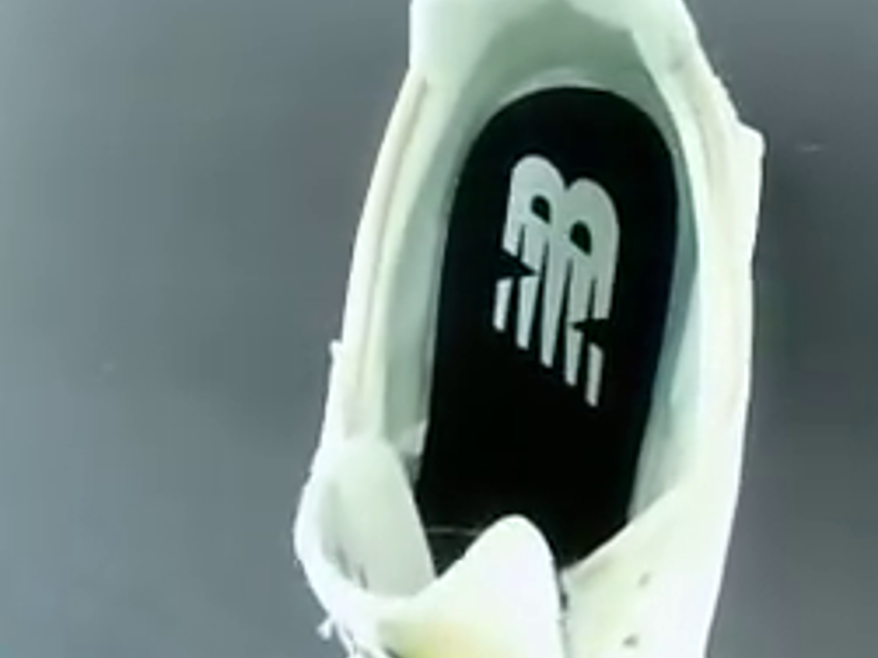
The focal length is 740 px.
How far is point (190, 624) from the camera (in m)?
0.255
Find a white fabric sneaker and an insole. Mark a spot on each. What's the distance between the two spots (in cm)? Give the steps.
White fabric sneaker: pixel (533, 439), depth ≈ 18.0 cm
Insole: pixel (557, 281), depth ≈ 17.3 cm
Offset in the image plane ≈ 3.8 cm
Depth offset = 18.0 - 17.3 = 0.7 cm
Distance = √(offset in the image plane² + depth offset²) = √(3.8² + 0.7²) = 3.9 cm
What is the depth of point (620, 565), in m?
0.132
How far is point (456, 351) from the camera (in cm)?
17.6
